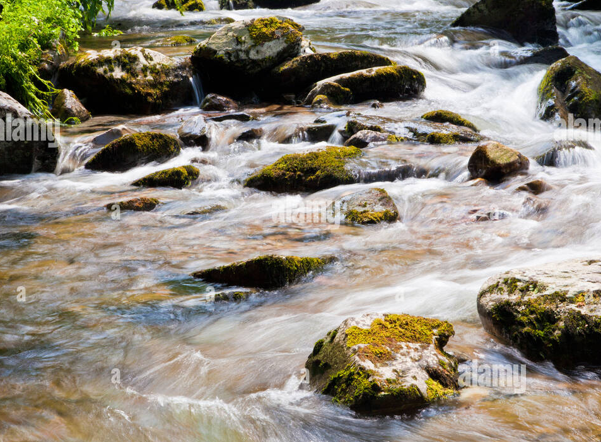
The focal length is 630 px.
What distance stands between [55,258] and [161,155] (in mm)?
3540

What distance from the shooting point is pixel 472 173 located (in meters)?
7.89

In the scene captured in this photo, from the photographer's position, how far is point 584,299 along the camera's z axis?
3.84 metres

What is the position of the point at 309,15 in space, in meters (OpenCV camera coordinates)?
(0.27, -6.19, 19.09)

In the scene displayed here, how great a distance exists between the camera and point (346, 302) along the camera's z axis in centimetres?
480

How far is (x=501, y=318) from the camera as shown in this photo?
13.2 ft

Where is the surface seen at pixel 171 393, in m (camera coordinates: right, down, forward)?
(-0.74, 0.99, 3.56)

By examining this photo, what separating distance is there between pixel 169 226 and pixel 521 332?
3938mm

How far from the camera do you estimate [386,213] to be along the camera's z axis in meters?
6.76

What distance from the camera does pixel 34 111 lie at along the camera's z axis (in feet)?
30.6

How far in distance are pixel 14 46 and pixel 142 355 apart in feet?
22.5

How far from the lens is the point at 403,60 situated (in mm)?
13221

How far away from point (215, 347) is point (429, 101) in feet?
28.3

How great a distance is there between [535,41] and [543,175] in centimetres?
832

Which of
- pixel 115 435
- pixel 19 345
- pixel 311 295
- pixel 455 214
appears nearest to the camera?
pixel 115 435

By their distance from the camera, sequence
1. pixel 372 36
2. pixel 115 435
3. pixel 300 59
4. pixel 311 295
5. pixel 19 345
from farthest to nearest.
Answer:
1. pixel 372 36
2. pixel 300 59
3. pixel 311 295
4. pixel 19 345
5. pixel 115 435

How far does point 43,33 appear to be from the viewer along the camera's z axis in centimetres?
983

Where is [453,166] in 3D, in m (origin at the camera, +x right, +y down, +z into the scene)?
(2.00, -0.72, 8.19)

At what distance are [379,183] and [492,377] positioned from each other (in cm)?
457

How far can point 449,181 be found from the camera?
792cm

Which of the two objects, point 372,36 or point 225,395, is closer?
point 225,395

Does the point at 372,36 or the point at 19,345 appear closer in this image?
the point at 19,345

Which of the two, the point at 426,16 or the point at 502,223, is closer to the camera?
the point at 502,223
